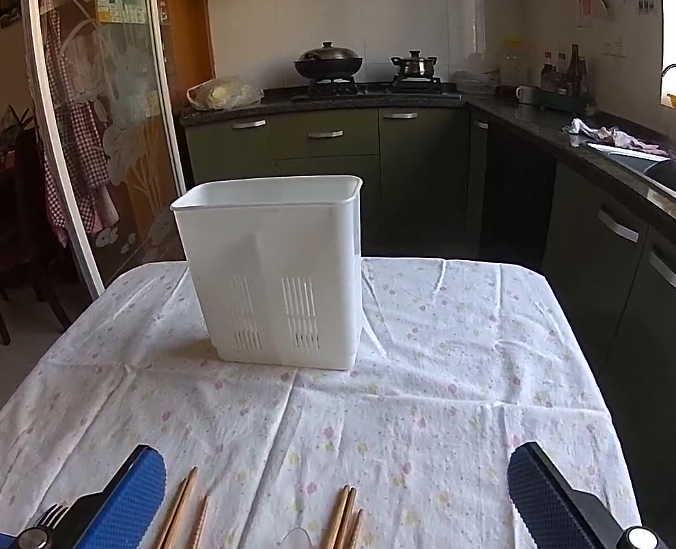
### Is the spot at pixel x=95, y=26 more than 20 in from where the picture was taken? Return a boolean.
True

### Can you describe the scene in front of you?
I'm looking across a table with a flowered cloth toward a kitchen with dark green cabinets. A white plastic container stands on the table, and some wooden sticks that look like chopsticks lie near my blue gripper fingers. On the counter behind are two lidded pots on a stove, a plastic bag and some bottles.

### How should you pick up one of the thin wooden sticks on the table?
Pinch it gently around the middle.

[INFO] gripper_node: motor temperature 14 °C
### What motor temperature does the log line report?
The log reports a motor temperature of 14 °C.

